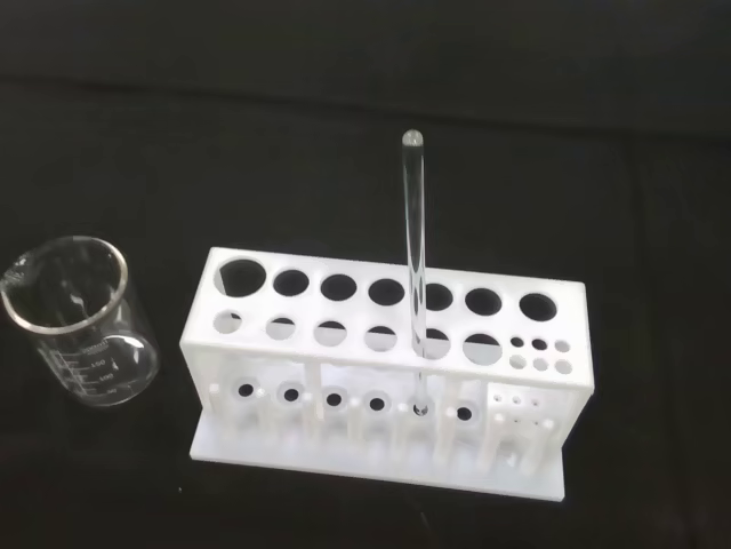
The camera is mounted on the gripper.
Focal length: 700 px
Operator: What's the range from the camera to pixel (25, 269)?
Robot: 41.3 centimetres from the camera.
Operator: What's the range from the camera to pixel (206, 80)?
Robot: 66.0 centimetres from the camera.
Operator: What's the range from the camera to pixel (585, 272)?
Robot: 53.0 centimetres from the camera.
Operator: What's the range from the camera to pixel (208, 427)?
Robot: 44.2 centimetres from the camera.
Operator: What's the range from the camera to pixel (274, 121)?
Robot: 62.8 centimetres from the camera.
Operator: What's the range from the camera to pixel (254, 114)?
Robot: 63.2 centimetres from the camera.
